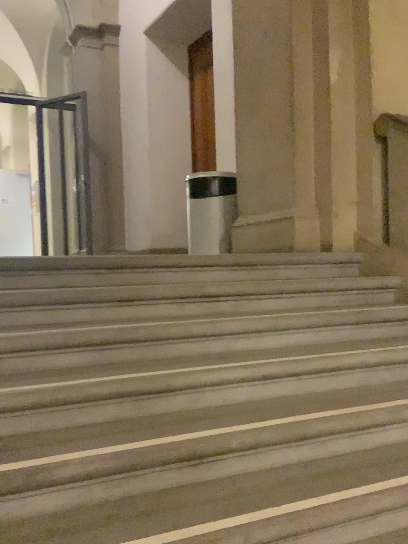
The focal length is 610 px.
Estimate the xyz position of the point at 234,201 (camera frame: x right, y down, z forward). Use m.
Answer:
(0.24, -0.54, 4.68)

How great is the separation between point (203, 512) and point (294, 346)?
1.15 m

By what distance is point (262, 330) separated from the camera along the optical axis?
2841 mm

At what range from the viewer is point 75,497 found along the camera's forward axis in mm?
1724

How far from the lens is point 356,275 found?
11.6 ft

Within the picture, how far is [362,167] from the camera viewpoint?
12.6 feet

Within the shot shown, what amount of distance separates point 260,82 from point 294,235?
1.15 metres

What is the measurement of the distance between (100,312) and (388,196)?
2.02m

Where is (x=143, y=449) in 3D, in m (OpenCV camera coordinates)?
(-0.19, 0.55, 1.88)

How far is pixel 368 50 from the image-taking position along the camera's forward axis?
3.84 meters

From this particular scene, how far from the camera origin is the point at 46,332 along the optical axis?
7.87ft

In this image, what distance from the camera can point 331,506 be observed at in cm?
177

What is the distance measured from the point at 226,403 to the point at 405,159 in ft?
7.01

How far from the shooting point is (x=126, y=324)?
265 centimetres

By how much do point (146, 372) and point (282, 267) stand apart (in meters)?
1.38

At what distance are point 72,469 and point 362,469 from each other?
96 centimetres

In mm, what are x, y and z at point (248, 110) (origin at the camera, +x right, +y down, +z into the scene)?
(320, -1151, 4352)

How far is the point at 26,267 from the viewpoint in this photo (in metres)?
2.95
